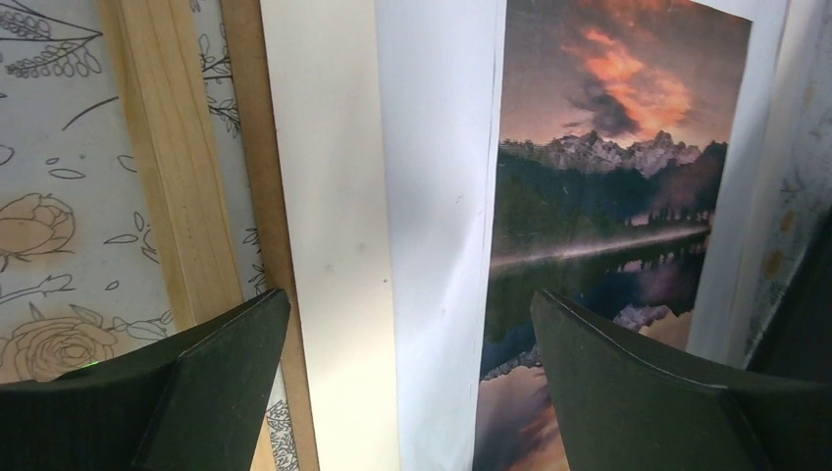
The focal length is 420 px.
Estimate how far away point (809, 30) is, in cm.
30.7
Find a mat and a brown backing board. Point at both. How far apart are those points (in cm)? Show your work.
Mat: at (325, 197), depth ≈ 15.3 cm
Brown backing board: at (245, 98), depth ≈ 13.3 cm
Difference in the image plane ≈ 3.6 cm
Depth difference = 15.3 − 13.3 = 2.0 cm
Total distance = √(difference in the image plane² + depth difference²) = √(3.6² + 2.0²) = 4.1 cm
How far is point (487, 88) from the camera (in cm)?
17.6
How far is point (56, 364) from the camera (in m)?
0.124
